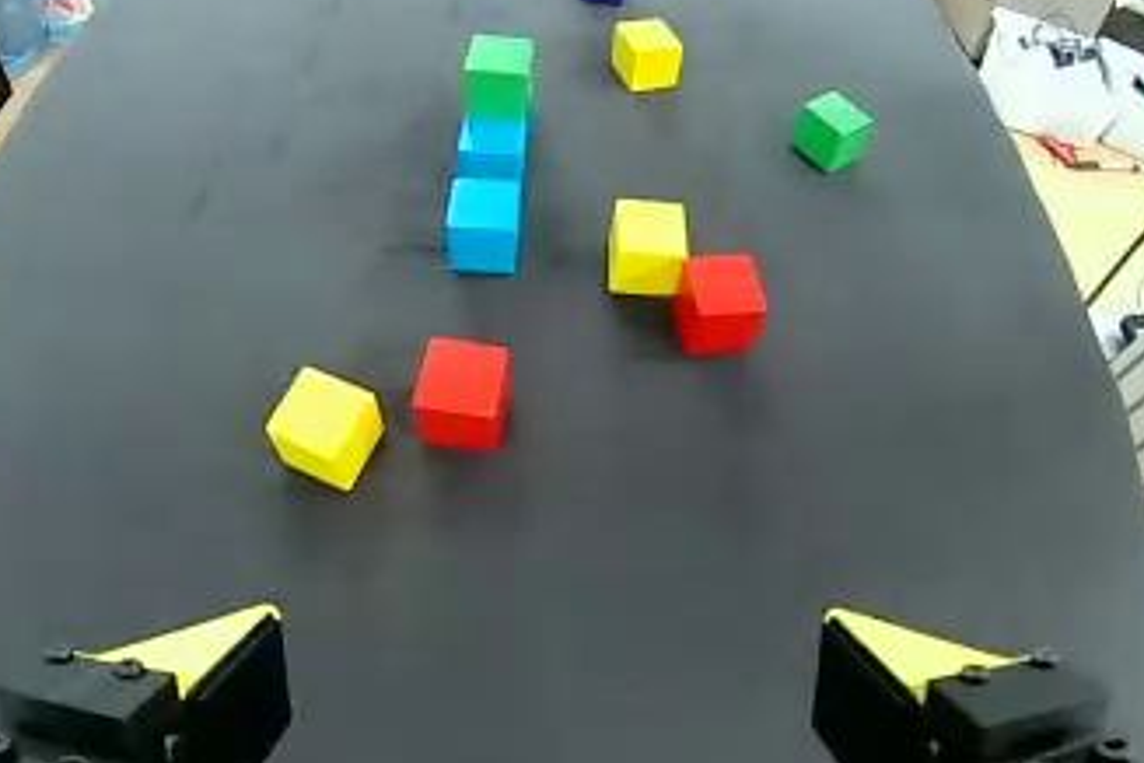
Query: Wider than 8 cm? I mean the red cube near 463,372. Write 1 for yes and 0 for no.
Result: 0
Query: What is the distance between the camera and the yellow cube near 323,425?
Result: 10.1 in
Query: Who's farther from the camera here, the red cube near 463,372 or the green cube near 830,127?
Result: The green cube
